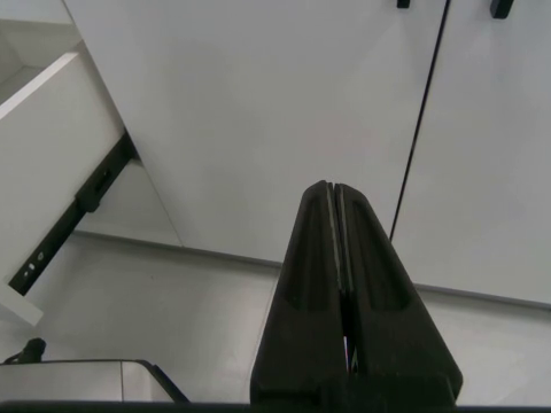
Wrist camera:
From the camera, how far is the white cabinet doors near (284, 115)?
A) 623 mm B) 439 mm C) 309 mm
B)

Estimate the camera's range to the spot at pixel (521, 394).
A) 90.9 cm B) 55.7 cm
B)

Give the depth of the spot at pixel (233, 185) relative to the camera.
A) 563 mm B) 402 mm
A)

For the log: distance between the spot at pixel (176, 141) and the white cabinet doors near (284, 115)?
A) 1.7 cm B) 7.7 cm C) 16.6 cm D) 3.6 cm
C)

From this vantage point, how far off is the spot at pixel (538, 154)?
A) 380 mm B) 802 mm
A)

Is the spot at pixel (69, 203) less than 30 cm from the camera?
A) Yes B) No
B)

